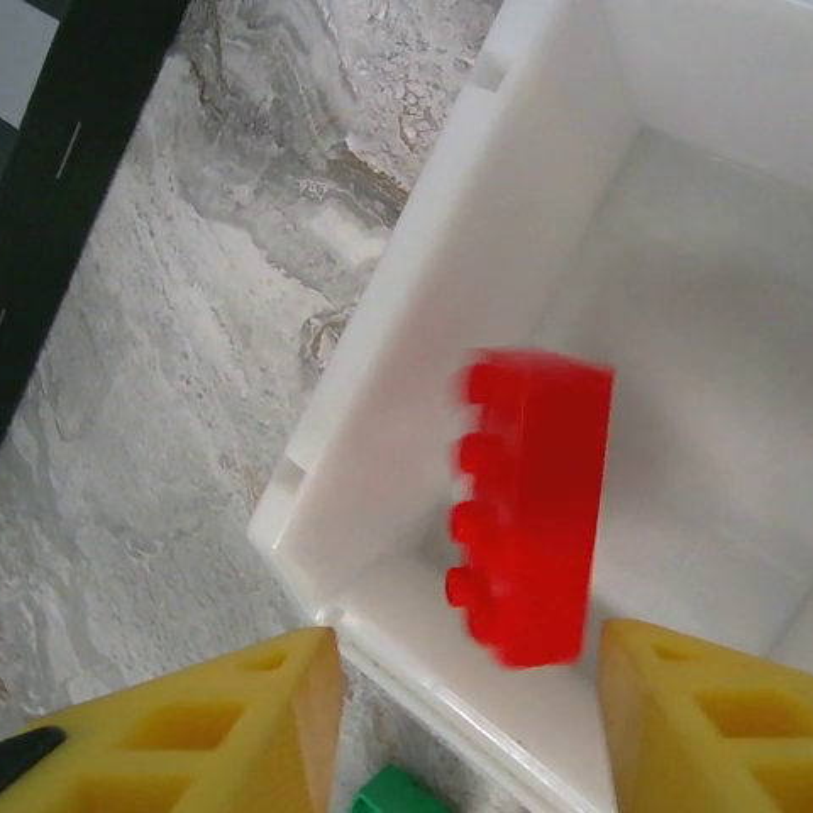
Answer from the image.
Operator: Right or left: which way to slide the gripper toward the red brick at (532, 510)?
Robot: Right.
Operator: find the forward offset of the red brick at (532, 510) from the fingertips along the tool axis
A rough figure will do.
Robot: 4 cm.
